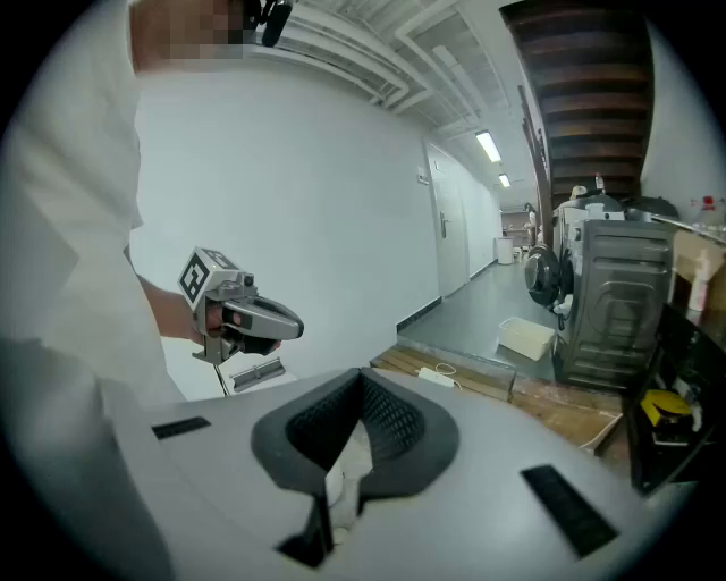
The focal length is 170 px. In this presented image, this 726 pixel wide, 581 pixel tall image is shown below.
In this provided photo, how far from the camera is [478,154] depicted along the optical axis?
2.877 m

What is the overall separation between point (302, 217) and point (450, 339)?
1.436 meters

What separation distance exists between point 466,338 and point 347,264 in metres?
1.130

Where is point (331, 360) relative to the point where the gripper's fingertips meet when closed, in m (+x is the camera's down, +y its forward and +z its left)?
(0.462, 1.024, 0.219)

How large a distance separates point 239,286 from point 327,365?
1059 mm

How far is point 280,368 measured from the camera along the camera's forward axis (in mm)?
868

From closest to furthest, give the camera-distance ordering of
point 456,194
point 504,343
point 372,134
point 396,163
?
point 504,343
point 372,134
point 396,163
point 456,194

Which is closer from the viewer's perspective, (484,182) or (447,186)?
(447,186)

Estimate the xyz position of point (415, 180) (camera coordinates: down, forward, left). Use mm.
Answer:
(-1138, 1620, -555)

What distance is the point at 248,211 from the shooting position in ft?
2.457

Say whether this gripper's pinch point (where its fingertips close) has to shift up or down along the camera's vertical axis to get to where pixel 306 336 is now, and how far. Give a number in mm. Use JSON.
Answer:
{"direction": "down", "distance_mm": 256}

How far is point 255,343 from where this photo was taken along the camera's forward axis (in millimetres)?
224

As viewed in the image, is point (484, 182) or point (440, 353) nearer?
point (440, 353)

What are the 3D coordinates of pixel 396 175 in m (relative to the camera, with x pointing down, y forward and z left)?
(-1.052, 1.426, -0.305)

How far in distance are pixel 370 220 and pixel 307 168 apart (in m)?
0.579

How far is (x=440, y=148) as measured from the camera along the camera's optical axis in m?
2.016

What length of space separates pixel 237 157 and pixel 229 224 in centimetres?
38.5

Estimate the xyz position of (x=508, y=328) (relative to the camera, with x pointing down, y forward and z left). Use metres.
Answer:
(0.330, 1.094, -1.147)

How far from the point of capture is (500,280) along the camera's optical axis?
2535mm

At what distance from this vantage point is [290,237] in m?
0.908

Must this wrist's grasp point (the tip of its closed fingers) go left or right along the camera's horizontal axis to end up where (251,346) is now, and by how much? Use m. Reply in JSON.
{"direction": "left", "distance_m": 0.164}

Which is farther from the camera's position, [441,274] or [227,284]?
[441,274]

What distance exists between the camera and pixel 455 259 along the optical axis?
2315 mm

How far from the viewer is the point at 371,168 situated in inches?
48.54

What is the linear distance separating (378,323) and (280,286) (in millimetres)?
824

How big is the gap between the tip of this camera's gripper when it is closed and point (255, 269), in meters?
0.904

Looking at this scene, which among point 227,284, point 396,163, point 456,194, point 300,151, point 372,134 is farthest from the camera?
point 456,194
